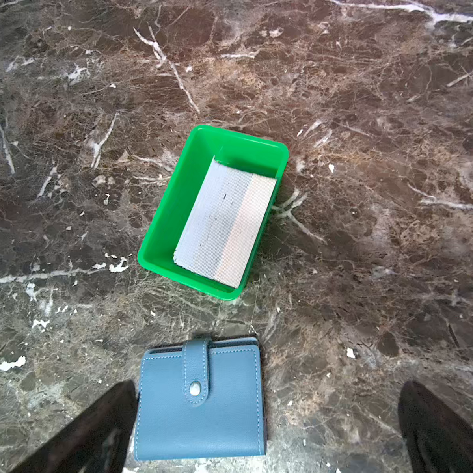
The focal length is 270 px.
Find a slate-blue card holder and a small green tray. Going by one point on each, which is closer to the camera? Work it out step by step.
Slate-blue card holder: at (201, 388), depth ≈ 21.2 cm
Small green tray: at (254, 155), depth ≈ 24.3 cm
Comparison: 21.2 < 24.3
Closer to the camera: slate-blue card holder
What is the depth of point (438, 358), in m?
0.20
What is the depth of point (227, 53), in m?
0.31
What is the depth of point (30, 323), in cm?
26.9
